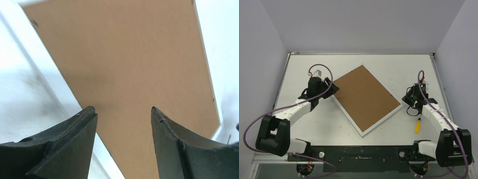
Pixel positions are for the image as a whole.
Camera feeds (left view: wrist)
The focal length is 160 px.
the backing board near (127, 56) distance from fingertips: 12 centimetres.
